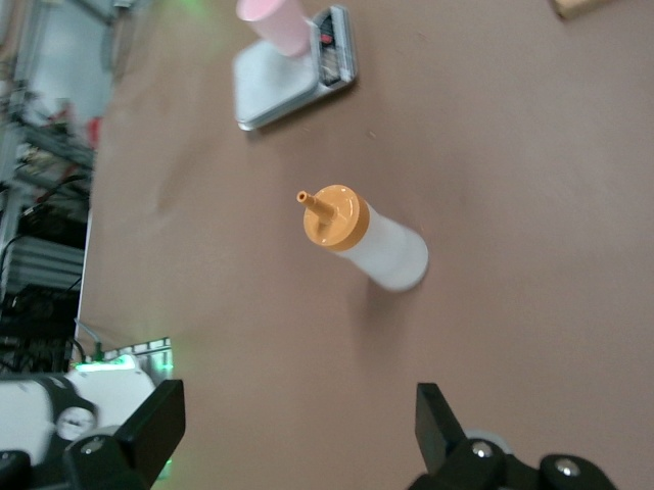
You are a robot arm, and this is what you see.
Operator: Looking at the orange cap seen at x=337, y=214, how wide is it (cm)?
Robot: Around 5.5 centimetres across.
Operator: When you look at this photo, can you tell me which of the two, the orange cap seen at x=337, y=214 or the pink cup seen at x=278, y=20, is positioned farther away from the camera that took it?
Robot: The pink cup.
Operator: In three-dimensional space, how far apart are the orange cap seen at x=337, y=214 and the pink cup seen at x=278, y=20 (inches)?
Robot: ~13.5 inches
